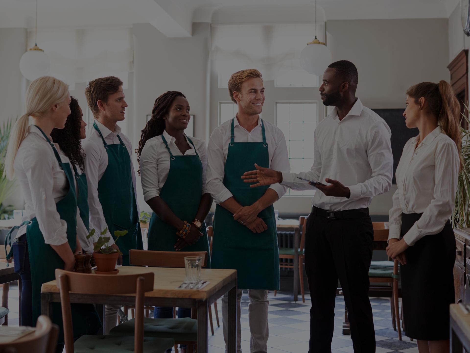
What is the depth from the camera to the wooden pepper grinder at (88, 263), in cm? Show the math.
Edge pixels: (89, 253), (87, 272)
Physical size across the line of sight ≈ 8.5 cm
Apparent size = √((89 − 87)² + (272 − 253)²) = 19 px
Focal length ≈ 490 px
Depth = focal length × physical size / apparent size = 490 × 8.5 / 19 = 219.2 cm
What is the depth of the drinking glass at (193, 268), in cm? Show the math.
Edge pixels: (193, 256), (193, 283)
Physical size across the line of sight ≈ 11.4 cm
Apparent size = 283 − 256 = 27 px
Depth = focal length × physical size / apparent size = 490 × 11.4 / 27 = 206.9 cm
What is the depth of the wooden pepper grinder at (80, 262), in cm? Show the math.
Edge pixels: (79, 253), (79, 272)
Physical size across the line of sight ≈ 8.5 cm
Apparent size = 272 − 253 = 19 px
Depth = focal length × physical size / apparent size = 490 × 8.5 / 19 = 219.2 cm
